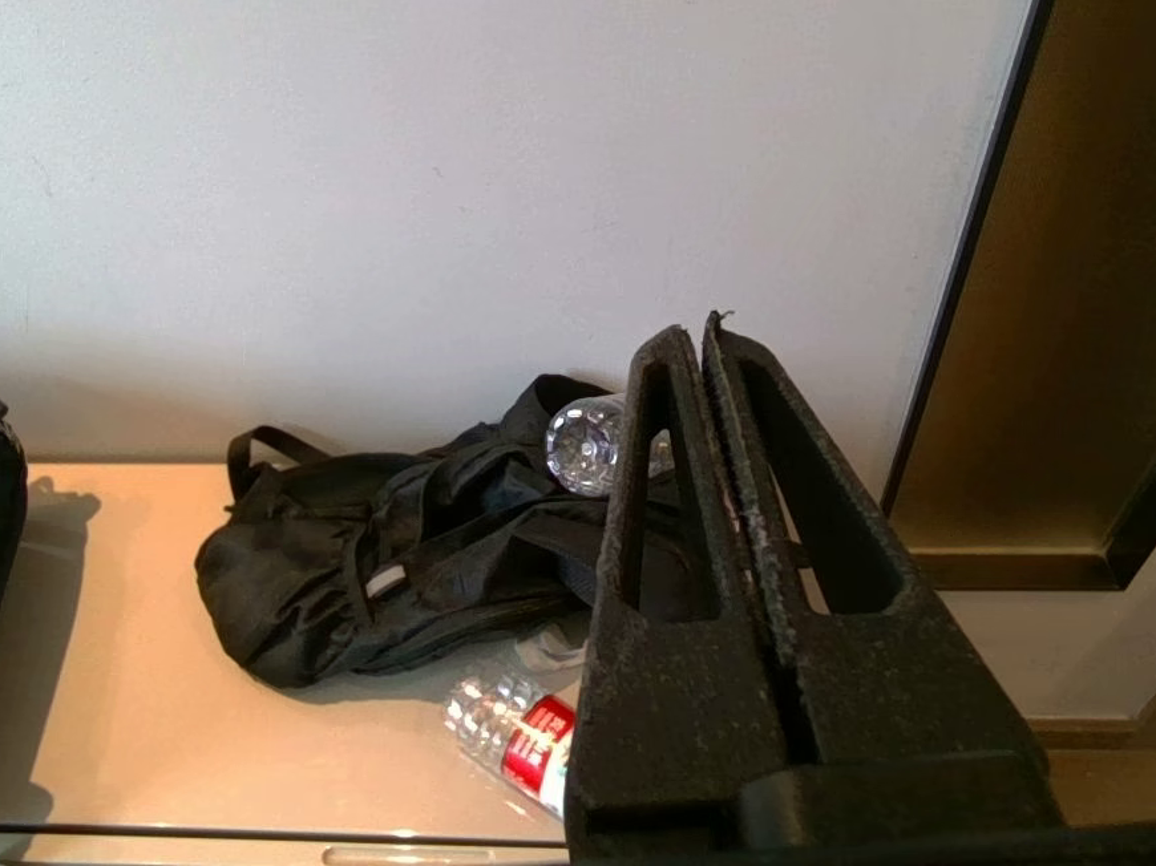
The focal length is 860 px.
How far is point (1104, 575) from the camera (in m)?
1.160
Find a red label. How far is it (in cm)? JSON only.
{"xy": [548, 721], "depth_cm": 62.2}
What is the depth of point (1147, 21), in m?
0.582
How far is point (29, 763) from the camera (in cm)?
69.5
